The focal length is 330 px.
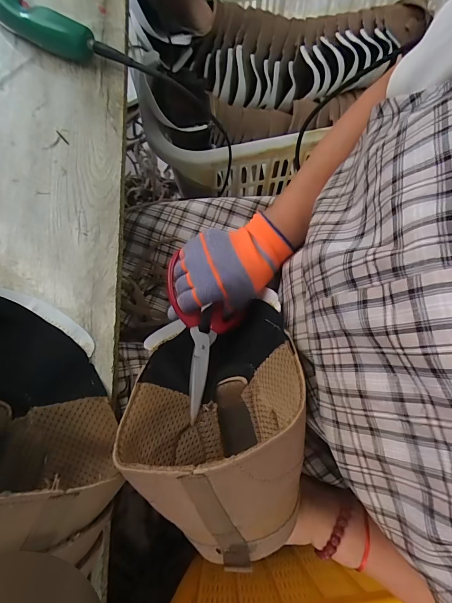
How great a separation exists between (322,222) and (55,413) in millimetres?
281

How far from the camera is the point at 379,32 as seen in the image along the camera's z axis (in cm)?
79.6

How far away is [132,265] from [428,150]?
37.0 cm

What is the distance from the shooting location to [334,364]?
0.228m

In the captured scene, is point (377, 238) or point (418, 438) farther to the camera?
point (377, 238)

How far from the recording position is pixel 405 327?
16.6 cm

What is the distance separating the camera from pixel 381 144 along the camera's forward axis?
0.230 metres

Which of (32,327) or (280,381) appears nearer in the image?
(280,381)

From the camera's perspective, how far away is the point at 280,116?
0.827 m

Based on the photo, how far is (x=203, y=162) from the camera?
1.873 feet

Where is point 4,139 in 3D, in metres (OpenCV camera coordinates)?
(-0.273, -0.199, 0.425)

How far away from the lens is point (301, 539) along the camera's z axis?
27.5cm

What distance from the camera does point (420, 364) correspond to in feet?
0.533

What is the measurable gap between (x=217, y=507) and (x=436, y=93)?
1.010ft

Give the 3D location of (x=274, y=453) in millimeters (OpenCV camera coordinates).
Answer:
(32, 102, 218)

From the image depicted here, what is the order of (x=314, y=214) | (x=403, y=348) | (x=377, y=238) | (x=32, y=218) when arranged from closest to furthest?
1. (x=403, y=348)
2. (x=377, y=238)
3. (x=314, y=214)
4. (x=32, y=218)

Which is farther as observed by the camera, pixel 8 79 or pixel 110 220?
pixel 8 79

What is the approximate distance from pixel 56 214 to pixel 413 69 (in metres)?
0.373

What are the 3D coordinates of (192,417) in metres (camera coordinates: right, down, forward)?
(-0.033, 0.116, 0.327)

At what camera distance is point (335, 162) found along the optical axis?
358 millimetres

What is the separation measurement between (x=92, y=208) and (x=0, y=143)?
0.150 m

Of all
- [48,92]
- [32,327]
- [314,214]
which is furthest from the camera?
[48,92]

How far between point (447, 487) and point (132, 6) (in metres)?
0.824
